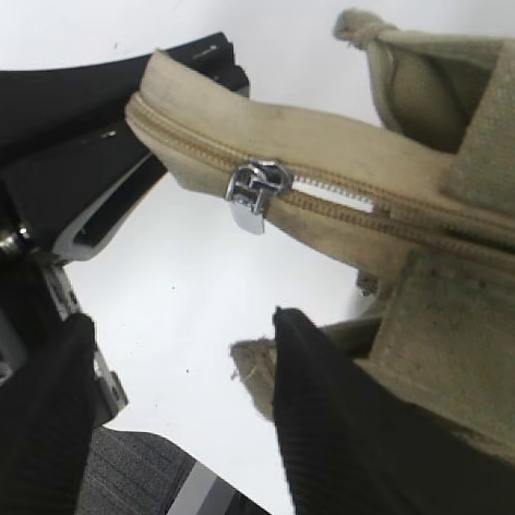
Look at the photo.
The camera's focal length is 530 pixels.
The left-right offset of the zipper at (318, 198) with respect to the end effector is 3.2 centimetres right.
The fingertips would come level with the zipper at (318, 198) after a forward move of 1.9 centimetres.
